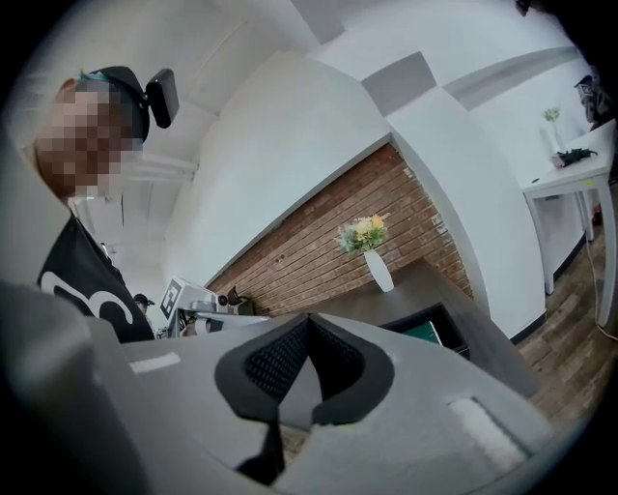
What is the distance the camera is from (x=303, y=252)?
105.2 centimetres

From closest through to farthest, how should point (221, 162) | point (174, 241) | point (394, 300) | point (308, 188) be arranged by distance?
point (394, 300) < point (308, 188) < point (221, 162) < point (174, 241)

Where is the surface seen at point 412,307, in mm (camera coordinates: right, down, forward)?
(323, 198, 384)

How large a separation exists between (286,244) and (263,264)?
326mm

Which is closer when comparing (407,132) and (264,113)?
(407,132)

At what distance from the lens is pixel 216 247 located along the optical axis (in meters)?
1.34

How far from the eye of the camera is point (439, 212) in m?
0.62

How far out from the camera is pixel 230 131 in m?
1.11

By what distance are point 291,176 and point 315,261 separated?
23.25 inches

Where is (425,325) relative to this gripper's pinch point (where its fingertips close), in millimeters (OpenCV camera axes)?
(234, 105, 115)

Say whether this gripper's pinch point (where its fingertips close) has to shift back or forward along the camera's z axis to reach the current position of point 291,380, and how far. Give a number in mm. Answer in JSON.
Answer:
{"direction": "back", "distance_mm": 34}

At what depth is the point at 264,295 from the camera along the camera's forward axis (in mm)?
1299

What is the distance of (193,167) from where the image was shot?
4.658ft

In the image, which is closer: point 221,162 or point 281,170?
point 281,170

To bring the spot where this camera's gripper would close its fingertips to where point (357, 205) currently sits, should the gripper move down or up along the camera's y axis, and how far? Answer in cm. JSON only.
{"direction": "up", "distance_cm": 29.1}

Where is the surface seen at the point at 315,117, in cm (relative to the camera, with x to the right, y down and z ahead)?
(3.2, -80.1, 74.4)

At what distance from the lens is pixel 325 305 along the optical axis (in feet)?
2.94

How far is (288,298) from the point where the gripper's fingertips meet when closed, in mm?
1148

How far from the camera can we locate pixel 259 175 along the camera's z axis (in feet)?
3.23

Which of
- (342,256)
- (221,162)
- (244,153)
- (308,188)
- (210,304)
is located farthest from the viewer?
(221,162)

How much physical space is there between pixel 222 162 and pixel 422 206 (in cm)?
165.8

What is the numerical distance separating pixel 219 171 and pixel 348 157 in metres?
1.23

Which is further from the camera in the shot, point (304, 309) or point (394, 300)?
point (304, 309)

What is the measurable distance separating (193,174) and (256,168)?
4.230 feet

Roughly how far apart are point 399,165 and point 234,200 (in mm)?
1242

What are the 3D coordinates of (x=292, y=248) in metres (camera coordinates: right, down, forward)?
(-0.137, 0.029, 1.094)

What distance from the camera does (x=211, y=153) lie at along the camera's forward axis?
1.27 m
